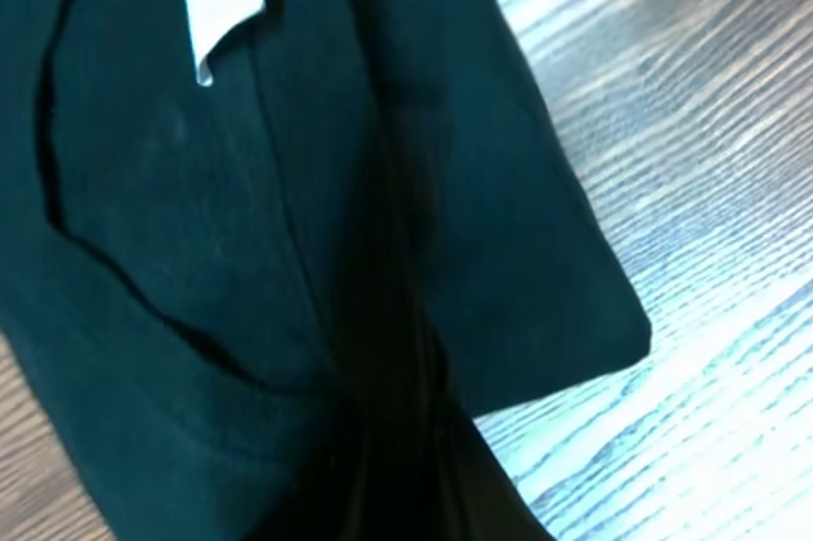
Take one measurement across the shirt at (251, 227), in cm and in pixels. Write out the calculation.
Real size ≈ 22.1 cm
Edge pixels: (7, 337), (541, 98)
Size in pixels = √((541 − 7)² + (337 − 98)²) = 585 px
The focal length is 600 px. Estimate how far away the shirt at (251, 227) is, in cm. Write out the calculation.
Distance from the camera = focal length × real size / size in pixels = 600 × 22.1 / 585 = 22.7 cm
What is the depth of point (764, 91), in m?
0.193
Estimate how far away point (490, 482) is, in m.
0.065
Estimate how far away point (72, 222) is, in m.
0.220
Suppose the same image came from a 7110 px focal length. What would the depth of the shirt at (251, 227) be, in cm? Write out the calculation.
Distance from the camera = focal length × real size / size in pixels = 7110 × 22.1 / 585 = 268.6 cm
